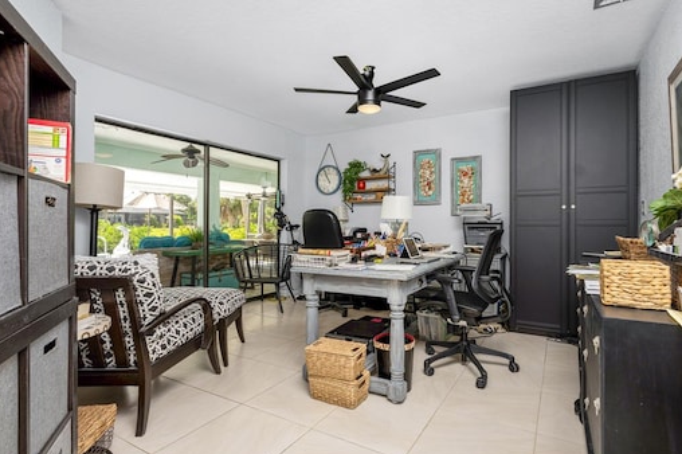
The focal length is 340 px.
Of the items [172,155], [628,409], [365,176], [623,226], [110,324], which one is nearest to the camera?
[628,409]

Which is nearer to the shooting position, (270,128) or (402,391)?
(402,391)

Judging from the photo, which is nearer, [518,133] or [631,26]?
[631,26]

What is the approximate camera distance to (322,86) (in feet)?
12.3

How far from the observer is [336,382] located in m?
2.16

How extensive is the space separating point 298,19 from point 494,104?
2.75 meters

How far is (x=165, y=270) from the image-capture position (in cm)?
421

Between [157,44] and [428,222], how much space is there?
11.9ft

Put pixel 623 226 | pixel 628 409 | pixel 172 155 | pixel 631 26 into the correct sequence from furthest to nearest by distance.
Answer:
pixel 172 155 > pixel 623 226 > pixel 631 26 > pixel 628 409

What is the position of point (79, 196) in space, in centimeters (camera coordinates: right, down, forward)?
(-198, -24, 279)

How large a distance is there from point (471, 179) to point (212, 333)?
355cm

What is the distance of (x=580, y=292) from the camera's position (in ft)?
6.49

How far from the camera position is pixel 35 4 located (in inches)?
88.3

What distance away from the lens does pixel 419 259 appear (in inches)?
105

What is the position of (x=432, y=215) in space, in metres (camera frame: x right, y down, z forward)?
(1.33, -0.17, 4.74)

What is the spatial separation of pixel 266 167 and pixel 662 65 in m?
4.72

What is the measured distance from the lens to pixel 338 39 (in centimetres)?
275

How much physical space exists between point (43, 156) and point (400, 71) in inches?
116

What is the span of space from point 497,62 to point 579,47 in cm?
65

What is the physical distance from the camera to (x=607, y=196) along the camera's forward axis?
303 cm

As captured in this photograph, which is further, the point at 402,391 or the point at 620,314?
the point at 402,391

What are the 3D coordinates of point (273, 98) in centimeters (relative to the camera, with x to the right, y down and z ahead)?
(-80, -157, 421)

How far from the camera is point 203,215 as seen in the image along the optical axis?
4569 millimetres
